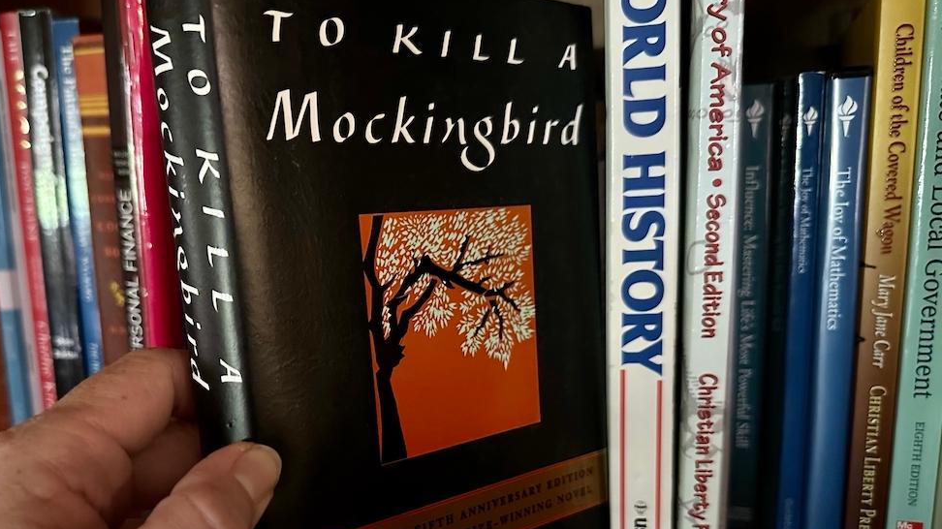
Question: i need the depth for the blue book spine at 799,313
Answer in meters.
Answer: 0.480

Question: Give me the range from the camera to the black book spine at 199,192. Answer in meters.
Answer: 0.386

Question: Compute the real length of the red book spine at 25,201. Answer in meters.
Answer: 0.181

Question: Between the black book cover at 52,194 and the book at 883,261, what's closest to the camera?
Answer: book

